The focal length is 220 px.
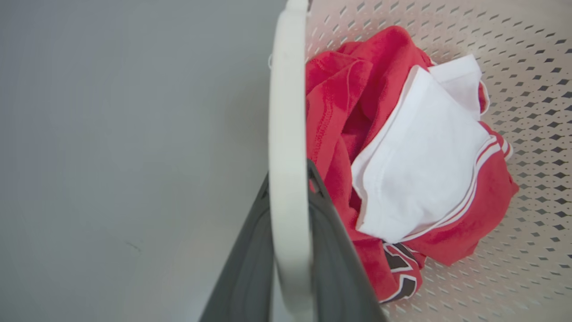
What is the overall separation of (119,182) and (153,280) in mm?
93

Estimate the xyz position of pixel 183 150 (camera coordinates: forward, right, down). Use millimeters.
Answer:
(198, -92, -4)

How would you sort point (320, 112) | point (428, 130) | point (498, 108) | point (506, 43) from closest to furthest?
point (320, 112) → point (428, 130) → point (506, 43) → point (498, 108)

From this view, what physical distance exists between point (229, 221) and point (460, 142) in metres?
0.20

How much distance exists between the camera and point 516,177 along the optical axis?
198 mm

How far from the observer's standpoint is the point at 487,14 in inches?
6.10

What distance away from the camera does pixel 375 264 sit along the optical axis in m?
0.13

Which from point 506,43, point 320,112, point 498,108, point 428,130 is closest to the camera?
point 320,112

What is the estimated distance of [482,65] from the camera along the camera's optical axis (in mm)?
191

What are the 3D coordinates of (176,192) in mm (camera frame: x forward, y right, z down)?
(196, -98, 35)

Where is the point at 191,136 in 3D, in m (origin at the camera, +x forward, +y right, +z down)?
(0.200, -0.086, -0.016)

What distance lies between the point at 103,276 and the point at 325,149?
224 millimetres

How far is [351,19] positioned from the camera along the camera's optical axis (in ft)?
0.48

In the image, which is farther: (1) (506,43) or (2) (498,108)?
(2) (498,108)

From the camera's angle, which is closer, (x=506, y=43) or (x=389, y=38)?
(x=389, y=38)

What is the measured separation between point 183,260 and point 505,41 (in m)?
0.34

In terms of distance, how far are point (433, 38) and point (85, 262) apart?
0.35 meters

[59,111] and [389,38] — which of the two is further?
[59,111]

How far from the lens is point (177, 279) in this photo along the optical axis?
193 mm

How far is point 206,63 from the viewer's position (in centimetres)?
20.5

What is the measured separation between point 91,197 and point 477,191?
1.056 ft

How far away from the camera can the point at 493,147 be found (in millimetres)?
166

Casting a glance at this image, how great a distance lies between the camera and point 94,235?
18.3 centimetres
